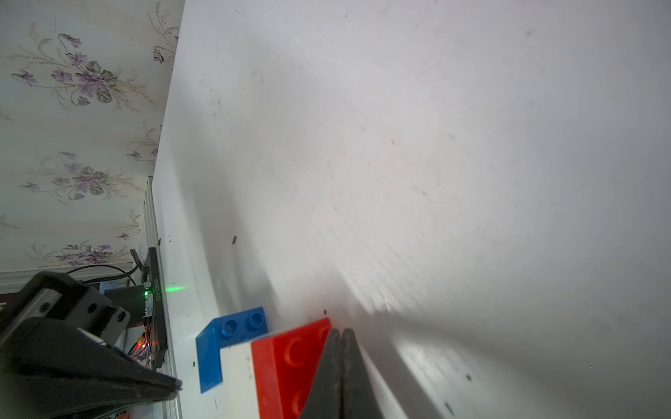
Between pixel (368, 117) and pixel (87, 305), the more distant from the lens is pixel (87, 305).
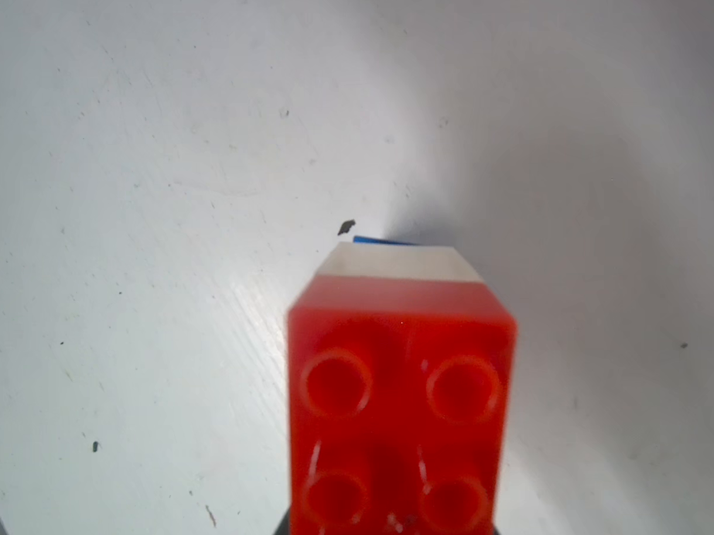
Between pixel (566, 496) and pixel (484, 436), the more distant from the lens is pixel (566, 496).
